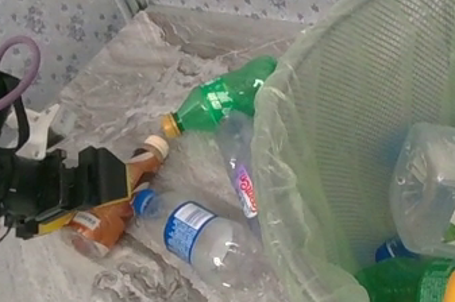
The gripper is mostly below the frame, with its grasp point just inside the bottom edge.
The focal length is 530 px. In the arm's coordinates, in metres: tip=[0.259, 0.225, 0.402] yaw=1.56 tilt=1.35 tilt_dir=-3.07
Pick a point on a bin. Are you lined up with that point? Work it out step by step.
Bin: pixel (380, 127)
Spot straight below the gripper: below the picture
Error right in the picture ≈ 0.074 m
Error up in the picture ≈ 0.204 m
Picture right, in the arm's axes = (cos(yaw), sin(yaw)) = (cos(1.56), sin(1.56)) = (0.011, 1.000)
Picture up, in the arm's axes = (-sin(yaw), cos(yaw)) = (-1.000, 0.011)
Move = error right · picture right + error up · picture up = 0.074 · (0.011, 1.000) + 0.204 · (-1.000, 0.011) = (-0.203, 0.076) m
New position = tip + move = (0.259, 0.225) + (-0.203, 0.076) = (0.056, 0.301) m
Length of the move = √((-0.203)² + 0.076²) = 0.217 m
Lined up (within 0.02 m)? 0.217 ≥ 0.02, so no
